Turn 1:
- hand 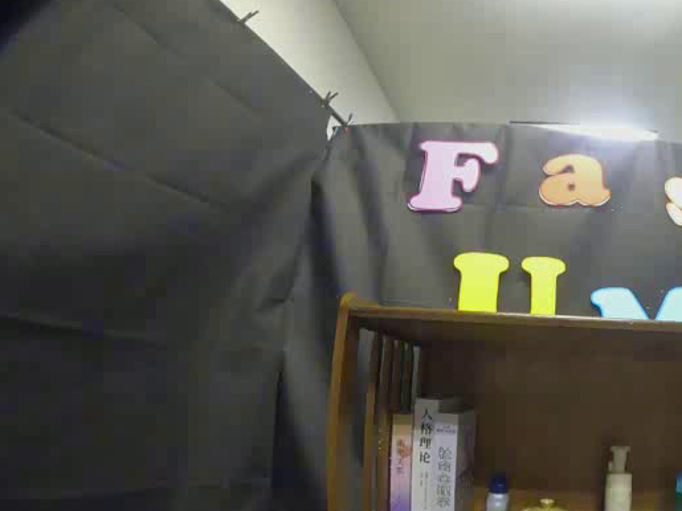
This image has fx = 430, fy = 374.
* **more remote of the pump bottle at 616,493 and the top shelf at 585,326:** the pump bottle
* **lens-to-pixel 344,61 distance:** 2.3 m
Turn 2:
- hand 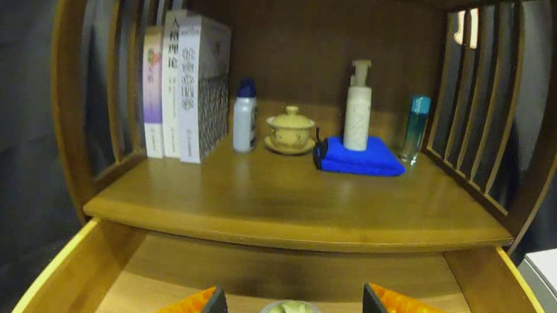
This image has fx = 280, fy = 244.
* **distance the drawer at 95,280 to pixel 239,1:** 0.6 m
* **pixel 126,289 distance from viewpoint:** 0.3 m
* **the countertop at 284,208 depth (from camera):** 0.3 m
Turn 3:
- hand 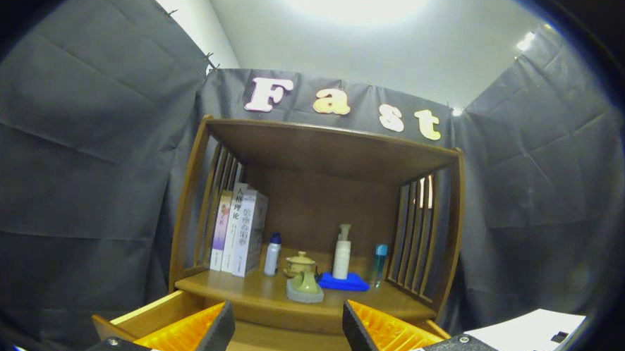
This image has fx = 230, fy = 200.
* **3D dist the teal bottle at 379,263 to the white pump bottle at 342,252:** 0.1 m
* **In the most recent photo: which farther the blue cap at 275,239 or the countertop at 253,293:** the blue cap
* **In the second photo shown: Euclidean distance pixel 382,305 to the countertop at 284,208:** 0.2 m
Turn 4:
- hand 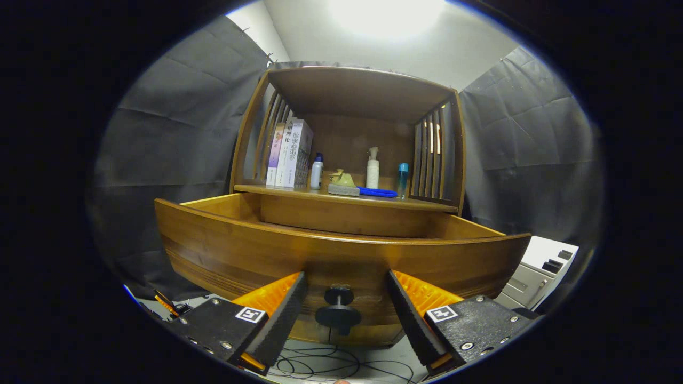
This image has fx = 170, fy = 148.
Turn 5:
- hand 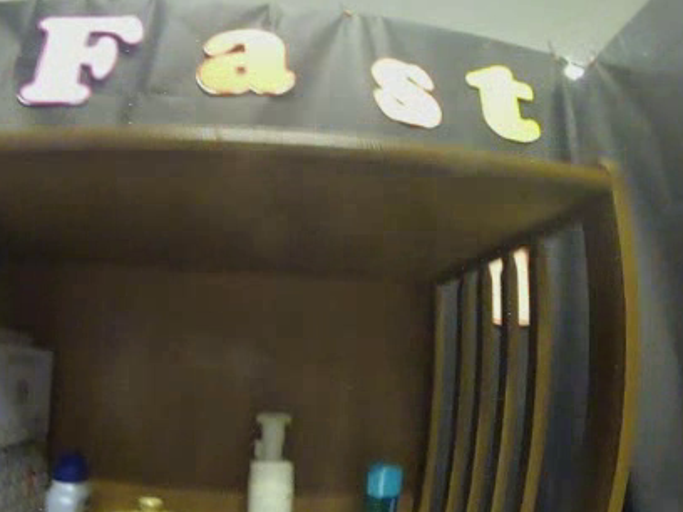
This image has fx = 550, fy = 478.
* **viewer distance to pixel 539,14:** 2.3 m
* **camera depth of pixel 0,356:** 0.4 m
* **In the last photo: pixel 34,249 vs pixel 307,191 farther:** pixel 34,249
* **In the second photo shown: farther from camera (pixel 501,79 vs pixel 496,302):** pixel 501,79
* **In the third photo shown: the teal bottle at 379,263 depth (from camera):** 0.6 m
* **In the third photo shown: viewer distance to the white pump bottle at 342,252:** 0.6 m
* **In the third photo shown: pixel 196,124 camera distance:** 1.1 m
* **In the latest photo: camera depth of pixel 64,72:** 1.1 m
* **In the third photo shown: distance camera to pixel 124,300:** 0.6 m
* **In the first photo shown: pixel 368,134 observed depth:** 1.6 m
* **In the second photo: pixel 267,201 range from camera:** 0.3 m
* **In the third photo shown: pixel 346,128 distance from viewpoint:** 1.3 m
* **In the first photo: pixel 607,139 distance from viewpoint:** 1.3 m
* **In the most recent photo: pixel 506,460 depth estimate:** 0.4 m
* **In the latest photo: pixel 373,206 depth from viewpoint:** 0.4 m
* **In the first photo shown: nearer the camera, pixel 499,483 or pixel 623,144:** pixel 499,483
